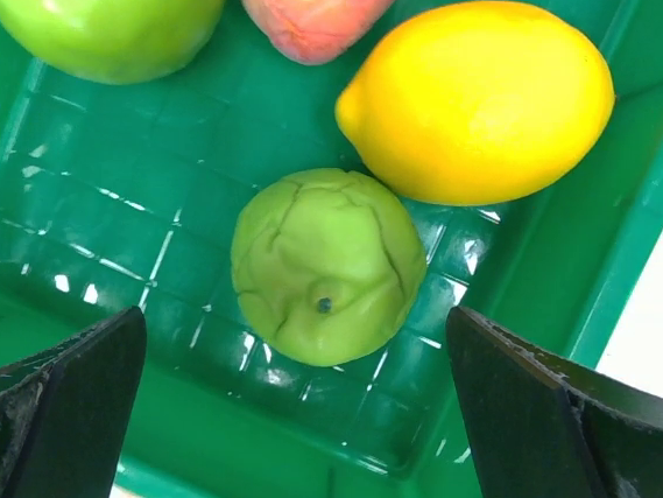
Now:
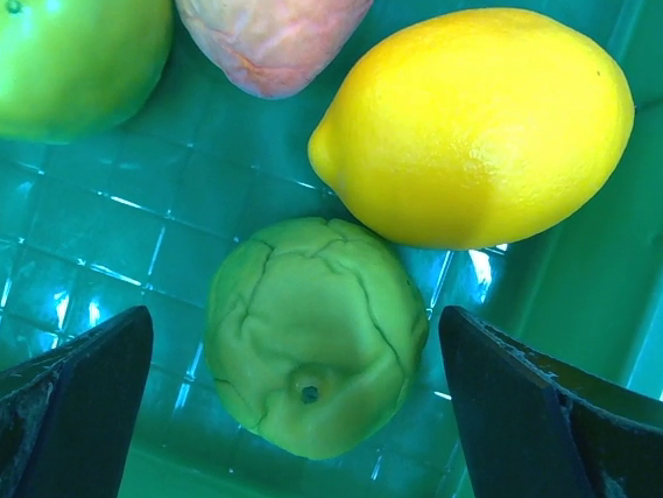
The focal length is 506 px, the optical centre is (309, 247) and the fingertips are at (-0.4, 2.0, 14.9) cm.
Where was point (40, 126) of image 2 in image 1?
[112, 62]
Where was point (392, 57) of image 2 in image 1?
[416, 32]
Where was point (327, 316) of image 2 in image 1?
[346, 239]
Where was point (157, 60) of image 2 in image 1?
[211, 21]
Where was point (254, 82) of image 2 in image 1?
[296, 45]
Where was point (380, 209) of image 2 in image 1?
[393, 163]
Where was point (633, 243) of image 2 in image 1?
[603, 207]
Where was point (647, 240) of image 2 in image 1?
[614, 203]
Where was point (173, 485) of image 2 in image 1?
[185, 402]
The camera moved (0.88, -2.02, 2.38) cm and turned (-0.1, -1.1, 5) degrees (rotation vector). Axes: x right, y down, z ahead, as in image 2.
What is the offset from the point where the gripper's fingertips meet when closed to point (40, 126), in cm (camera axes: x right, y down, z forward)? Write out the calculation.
In image 1: (112, 62)
Lens distortion: small
Without the rotation = (112, 62) rotated by (0.1, 1.1, -5) degrees = (108, 80)
Parallax in x = 108 − 40 = 68 px
Pixels from centre = 108 − 309 = -201 px
Depth = (focal length × move right − pixels from centre × move ahead) ÷ parallax = (506 × 0.88 − (-201) × 2.38) ÷ 68 = (445.28 − (-478.38)) ÷ 68 = 923.66 ÷ 68 = 13.6 cm
Right of the camera = (x − centre x) × depth ÷ focal length = (40 − 309) × 13.6 ÷ 506 = -7.2 cm
Down from the camera = (y − centre y) × depth ÷ focal length = (126 − 247) × 13.6 ÷ 506 = -3.3 cm
From the fingertips = (right, down, depth) − fingertips = (-7.2, -3.3, 13.6) − (-0.4, 2.0, 14.9) = (-6.8, -5.3, -1.3) cm
If I closed now, would that point be between the fingertips? no
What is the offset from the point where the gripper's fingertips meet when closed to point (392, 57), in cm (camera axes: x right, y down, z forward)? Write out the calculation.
In image 1: (416, 32)
Lens distortion: small
Without the rotation = (416, 32) rotated by (0.1, 1.1, -5) degrees = (407, 21)
Parallax in y = 21 − 57 = -36 px
Pixels from centre = 21 − 247 = -226 px
Depth = (focal length × move down − pixels from centre × move ahead) ÷ parallax = (506 × (-2.02) − (-226) × 2.38) ÷ (-36) = (-1022.12 − (-537.88)) ÷ (-36) = -484.24 ÷ (-36) = 13.5 cm
Right of the camera = (x − centre x) × depth ÷ focal length = (392 − 309) × 13.5 ÷ 506 = 2.2 cm
Down from the camera = (y − centre y) × depth ÷ focal length = (57 − 247) × 13.5 ÷ 506 = -5.1 cm
From the fingertips = (right, down, depth) − fingertips = (2.2, -5.1, 13.5) − (-0.4, 2.0, 14.9) = (2.6, -7.1, -1.4) cm
If I closed now, would that point be between the fingertips? no
